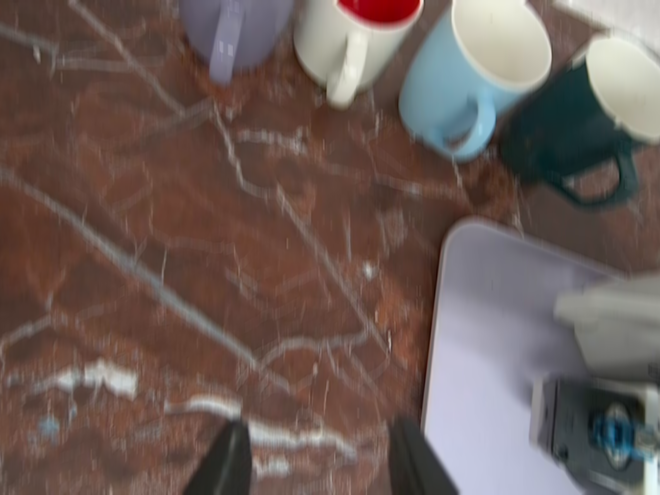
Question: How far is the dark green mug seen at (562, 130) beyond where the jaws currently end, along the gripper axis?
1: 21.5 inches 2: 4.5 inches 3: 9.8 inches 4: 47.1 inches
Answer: 3

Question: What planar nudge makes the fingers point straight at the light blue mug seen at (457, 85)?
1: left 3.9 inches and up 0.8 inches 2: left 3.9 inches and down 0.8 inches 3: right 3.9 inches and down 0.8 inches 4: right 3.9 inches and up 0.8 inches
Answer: 4

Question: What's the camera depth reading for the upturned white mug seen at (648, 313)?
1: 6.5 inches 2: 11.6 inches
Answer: 2

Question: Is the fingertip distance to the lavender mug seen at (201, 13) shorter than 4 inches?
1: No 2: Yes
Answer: 1

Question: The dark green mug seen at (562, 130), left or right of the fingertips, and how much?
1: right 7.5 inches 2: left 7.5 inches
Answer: 1

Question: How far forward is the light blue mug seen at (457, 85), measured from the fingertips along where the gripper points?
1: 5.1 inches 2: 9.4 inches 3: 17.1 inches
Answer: 2

